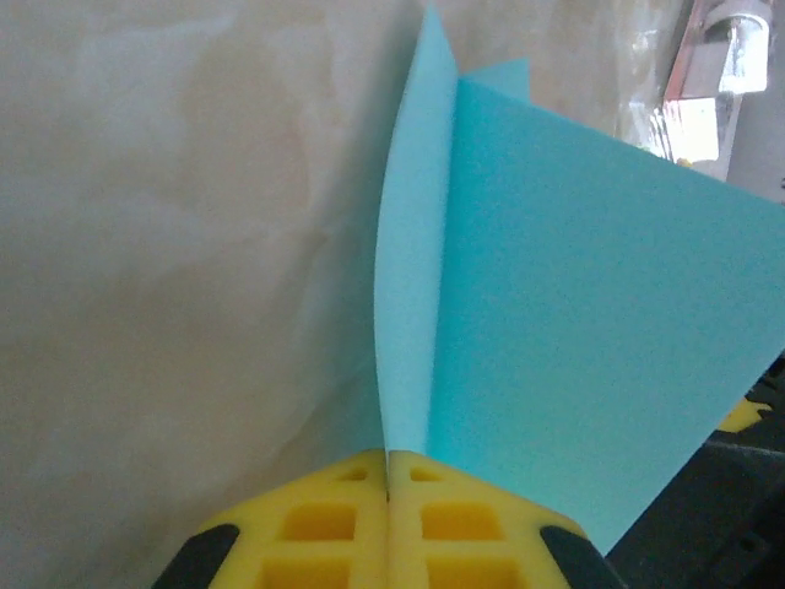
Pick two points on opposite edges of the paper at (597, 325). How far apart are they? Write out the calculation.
Actual span ≈ 6.6 cm
Opposite edges: (419, 235), (739, 397)
Span in the image = √((739 - 419)² + (397 - 235)²) = 359 px
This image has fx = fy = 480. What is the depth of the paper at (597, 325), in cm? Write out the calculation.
Distance from the camera = focal length × actual span / span in the image = 480 × 6.6 / 359 = 8.8 cm
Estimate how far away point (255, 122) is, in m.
0.069
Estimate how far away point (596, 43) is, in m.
0.155
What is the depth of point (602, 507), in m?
0.100
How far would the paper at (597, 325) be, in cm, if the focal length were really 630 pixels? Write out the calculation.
Distance from the camera = focal length × actual span / span in the image = 630 × 6.6 / 359 = 11.6 cm
